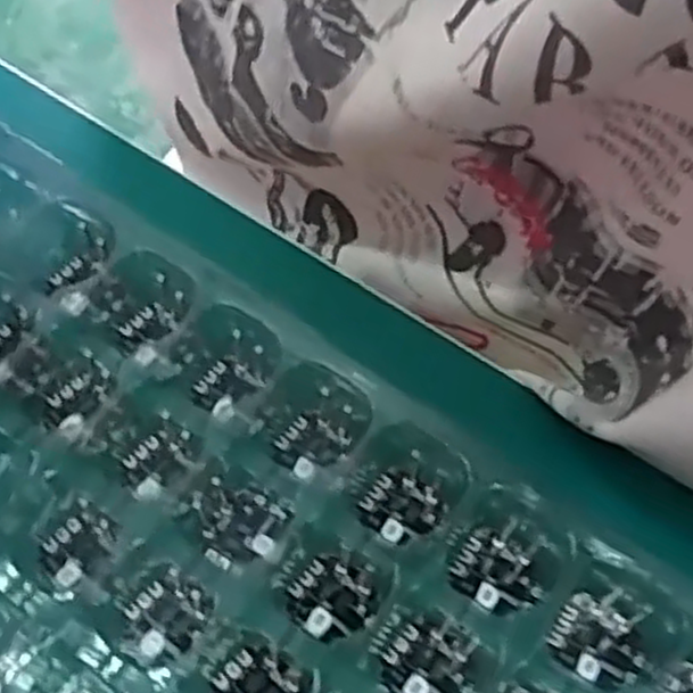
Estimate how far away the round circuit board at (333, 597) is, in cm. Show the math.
Edges: (282, 594), (383, 594)
True span ≈ 2.7 cm
Span in pixels = 383 - 282 = 101 px
Focal length ≈ 870 px
Depth = focal length · true span / span in pixels = 870 · 2.7 / 101 = 23.3 cm
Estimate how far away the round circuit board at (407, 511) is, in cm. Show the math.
Edges: (355, 507), (448, 507)
True span ≈ 2.6 cm
Span in pixels = 448 - 355 = 93 px
Depth = focal length · true span / span in pixels = 870 · 2.6 / 93 = 24.3 cm
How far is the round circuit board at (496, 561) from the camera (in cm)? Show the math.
Edges: (447, 565), (557, 565)
True span ≈ 3.0 cm
Span in pixels = 557 - 447 = 110 px
Depth = focal length · true span / span in pixels = 870 · 3.0 / 110 = 23.7 cm
